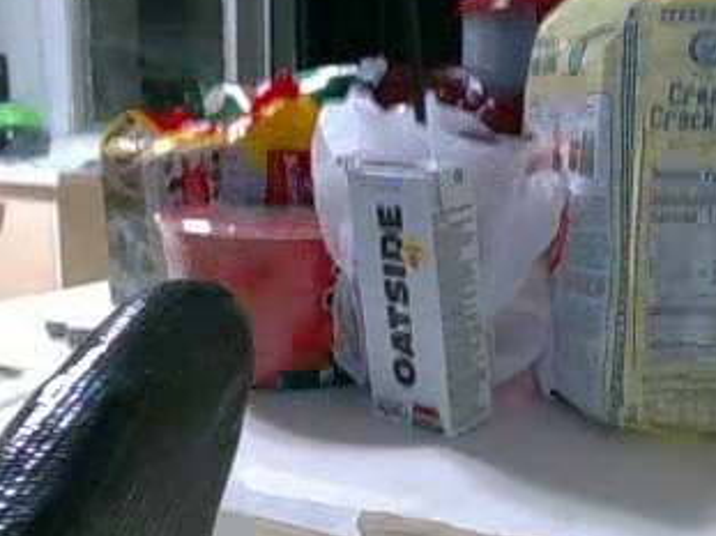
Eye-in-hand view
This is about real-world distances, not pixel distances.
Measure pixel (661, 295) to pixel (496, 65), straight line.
9.2 inches.
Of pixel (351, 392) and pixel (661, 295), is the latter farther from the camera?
No.
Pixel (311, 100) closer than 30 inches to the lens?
Yes.
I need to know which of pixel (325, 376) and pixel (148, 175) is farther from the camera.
Pixel (148, 175).
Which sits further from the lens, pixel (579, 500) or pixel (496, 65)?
Pixel (496, 65).
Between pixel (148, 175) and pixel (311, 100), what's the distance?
4.2 inches.
